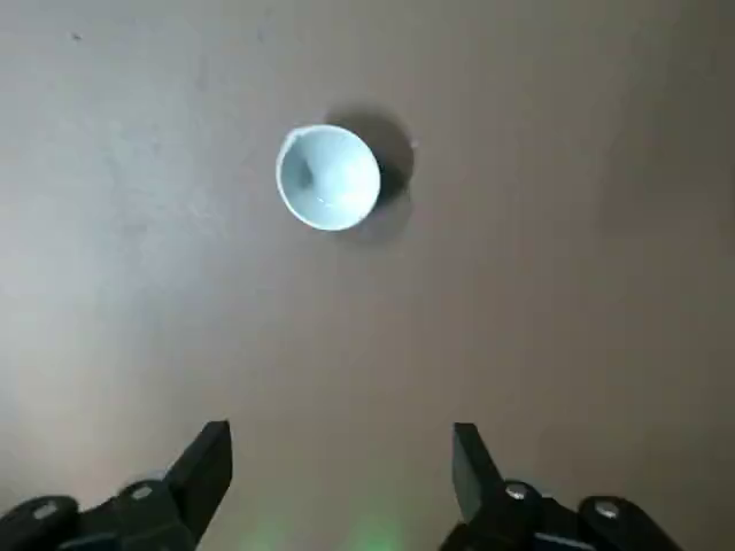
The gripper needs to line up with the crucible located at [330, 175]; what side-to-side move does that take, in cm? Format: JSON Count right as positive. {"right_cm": -1.8}
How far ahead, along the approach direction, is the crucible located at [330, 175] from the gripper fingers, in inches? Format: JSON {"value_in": 5.9}
